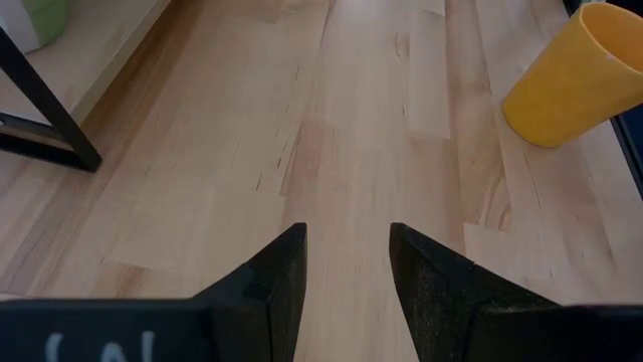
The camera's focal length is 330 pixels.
Which direction, left or right, aligns the end effector with the green mug? Reply in plain English. With respect to the fingers, the green mug is located on the left.
Which direction along the image's vertical axis must the gripper shift to point at the green mug? Reply in plain English. In this camera frame, the fingers aim at the green mug once they move up.
What distance along the pointing axis separates the jaws from the green mug (cm)? Roughly is fine. Reply in plain English. Ignoring sideways offset, the green mug is ahead of the fingertips along the tool axis by 10cm.
